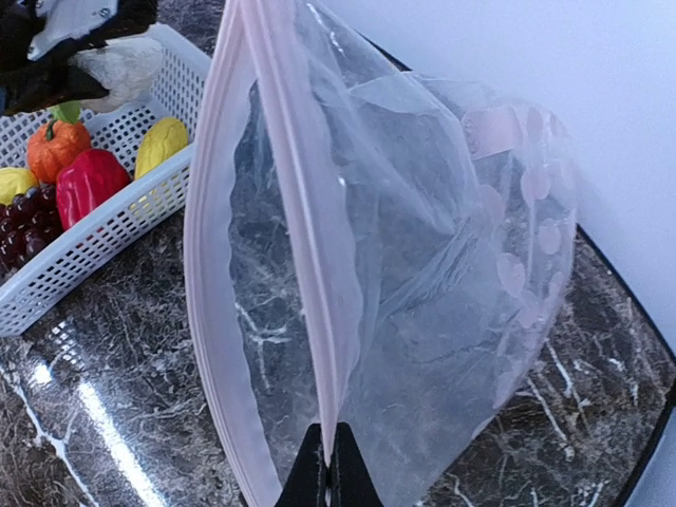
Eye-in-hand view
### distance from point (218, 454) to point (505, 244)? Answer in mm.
336 millimetres

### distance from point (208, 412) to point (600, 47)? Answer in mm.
518 millimetres

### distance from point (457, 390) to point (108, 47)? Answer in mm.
420 millimetres

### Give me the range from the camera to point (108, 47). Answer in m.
0.235 metres

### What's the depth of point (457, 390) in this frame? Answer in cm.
27.9 centimetres

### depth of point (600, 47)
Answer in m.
0.263 metres

